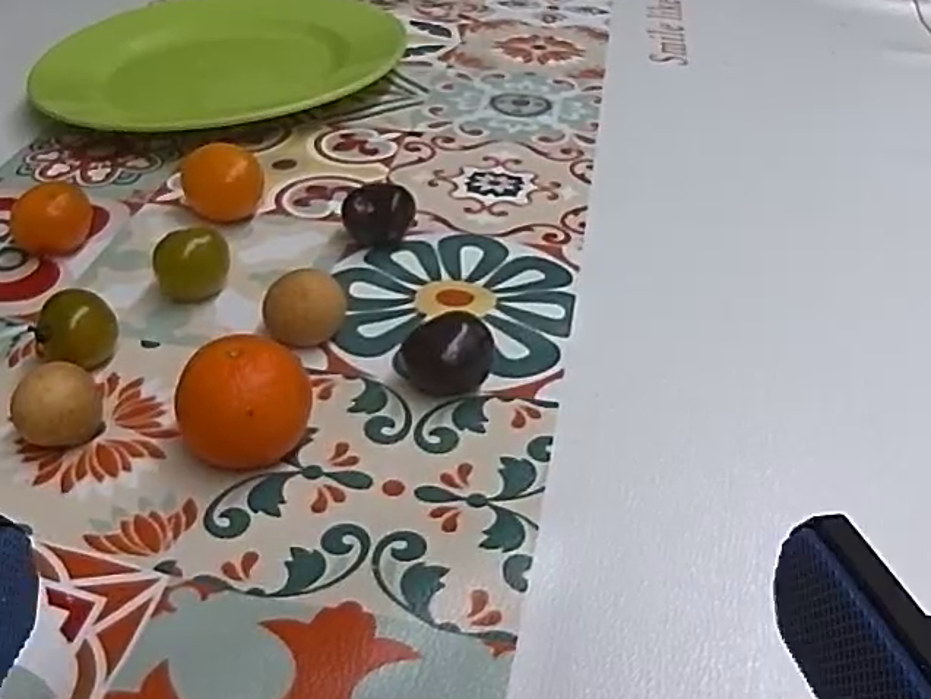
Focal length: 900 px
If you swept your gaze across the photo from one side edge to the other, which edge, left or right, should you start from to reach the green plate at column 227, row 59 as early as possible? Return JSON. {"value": "left"}
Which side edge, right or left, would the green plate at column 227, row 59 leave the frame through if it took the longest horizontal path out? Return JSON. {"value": "right"}
